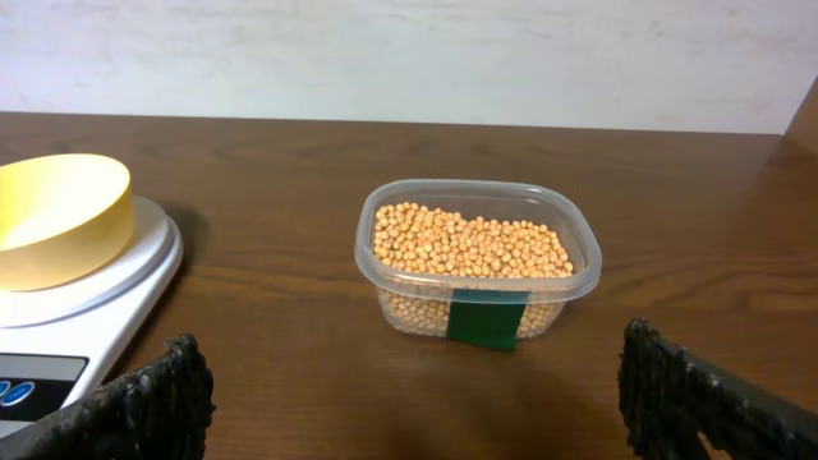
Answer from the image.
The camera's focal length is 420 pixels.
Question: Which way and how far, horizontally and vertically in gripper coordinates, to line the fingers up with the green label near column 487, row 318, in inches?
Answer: Move 2.1 in right and 3.7 in down.

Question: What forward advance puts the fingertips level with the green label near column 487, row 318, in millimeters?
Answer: 149 mm from the fingertips.

